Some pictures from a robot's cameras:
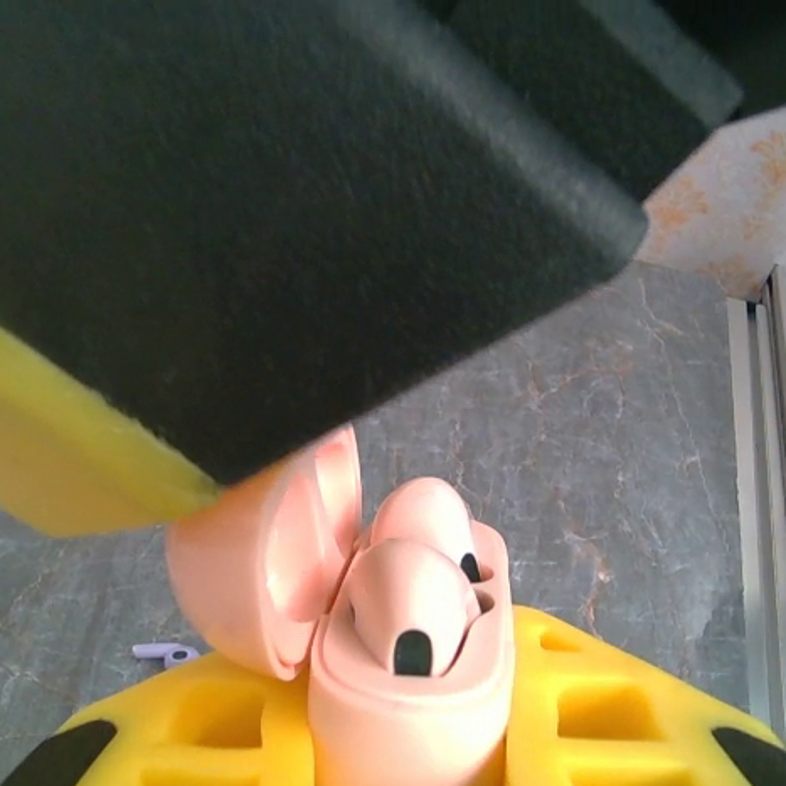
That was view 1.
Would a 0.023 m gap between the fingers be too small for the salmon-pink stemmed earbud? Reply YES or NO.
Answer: NO
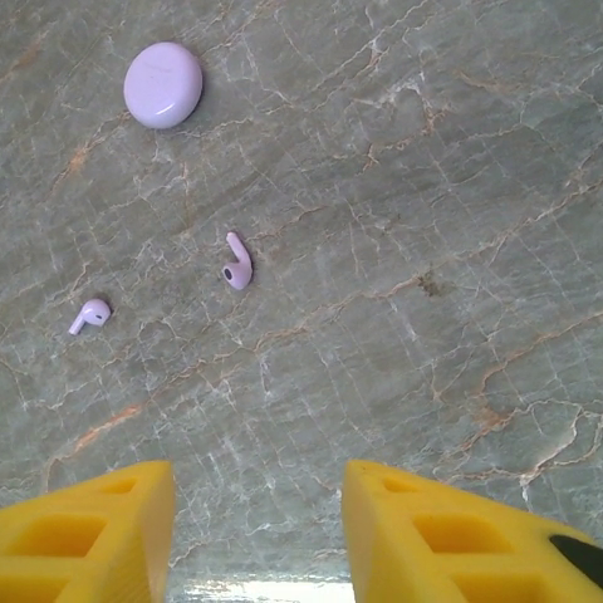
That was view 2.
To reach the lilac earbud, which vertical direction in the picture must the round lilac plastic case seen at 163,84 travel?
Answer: down
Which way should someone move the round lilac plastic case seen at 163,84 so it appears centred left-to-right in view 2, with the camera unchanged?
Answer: right
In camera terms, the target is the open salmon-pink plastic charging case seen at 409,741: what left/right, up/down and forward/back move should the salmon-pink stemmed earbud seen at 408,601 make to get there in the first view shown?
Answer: 0.000 m right, then 0.011 m down, then 0.004 m back
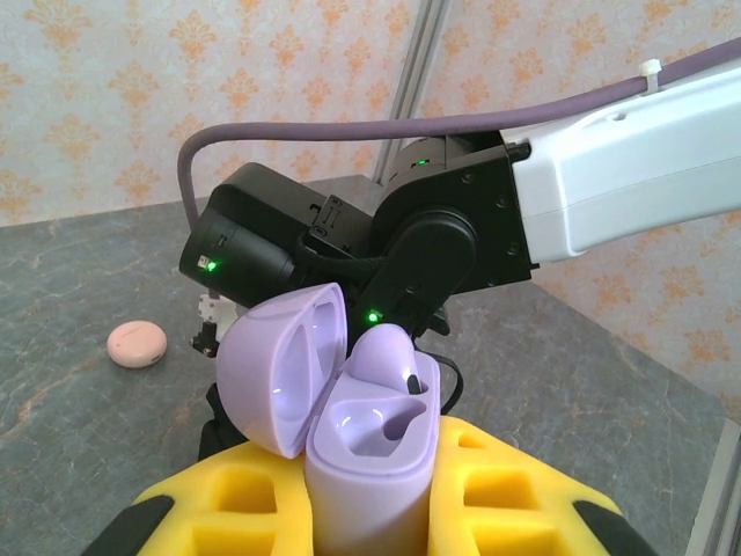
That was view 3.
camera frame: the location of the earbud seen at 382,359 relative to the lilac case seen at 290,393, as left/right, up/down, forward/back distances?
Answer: 0.016 m right, then 0.004 m up, then 0.011 m forward
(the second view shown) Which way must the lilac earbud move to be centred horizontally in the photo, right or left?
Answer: right
